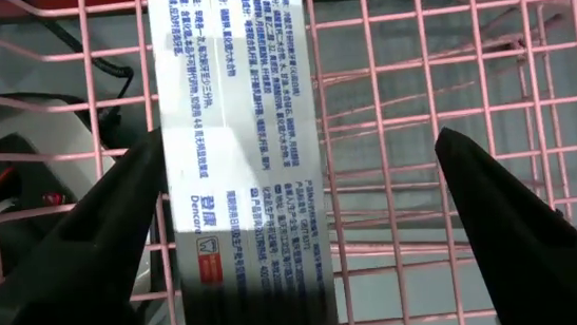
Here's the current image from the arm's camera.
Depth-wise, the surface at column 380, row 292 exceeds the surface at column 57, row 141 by 8.2 inches.
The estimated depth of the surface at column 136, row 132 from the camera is 27.9 inches.
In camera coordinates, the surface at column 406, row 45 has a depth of 28.9 inches.
